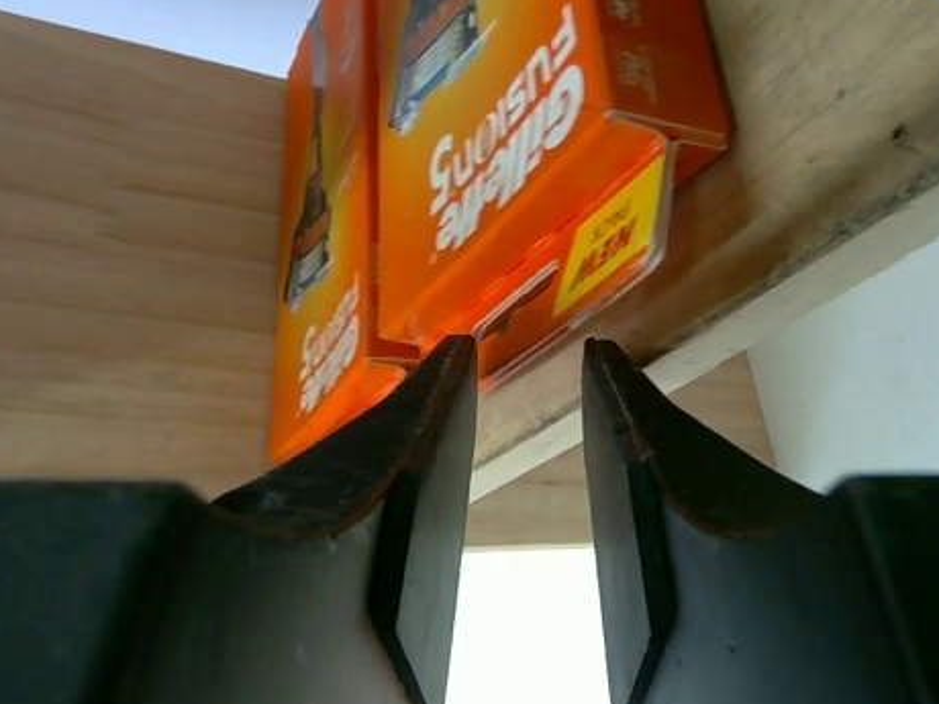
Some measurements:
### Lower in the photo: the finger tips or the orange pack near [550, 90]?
The finger tips are lower in the photo.

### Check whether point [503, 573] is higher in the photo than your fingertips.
No.

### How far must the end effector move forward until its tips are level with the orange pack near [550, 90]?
28 mm ahead.

